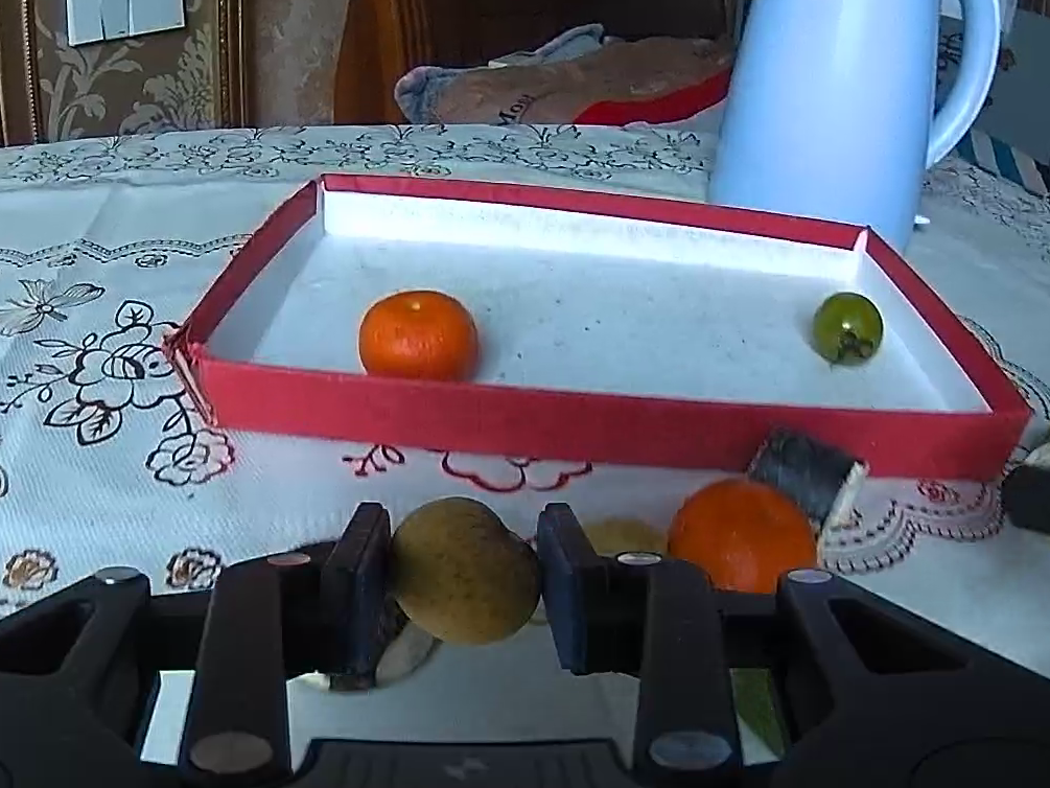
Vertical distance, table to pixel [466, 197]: 0.028 m
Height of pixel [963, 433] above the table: 0.024 m
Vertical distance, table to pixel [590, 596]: 0.085 m
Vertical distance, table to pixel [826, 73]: 0.112 m
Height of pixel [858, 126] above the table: 0.084 m
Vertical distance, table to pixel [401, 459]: 0.000 m
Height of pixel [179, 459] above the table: 0.000 m
